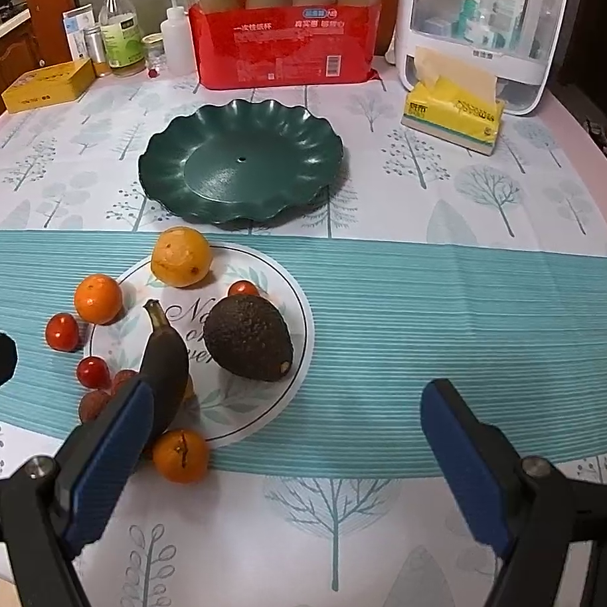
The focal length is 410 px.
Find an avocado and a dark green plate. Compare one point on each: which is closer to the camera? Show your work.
Avocado: at (246, 333), depth ~ 28.4 cm
Dark green plate: at (242, 159), depth ~ 48.1 cm
Depths: 28.4 < 48.1
Answer: avocado
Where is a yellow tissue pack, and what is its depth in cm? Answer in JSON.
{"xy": [445, 111], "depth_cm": 48.7}
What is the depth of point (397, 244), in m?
0.40
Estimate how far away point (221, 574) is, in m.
0.22
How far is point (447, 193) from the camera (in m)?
0.45
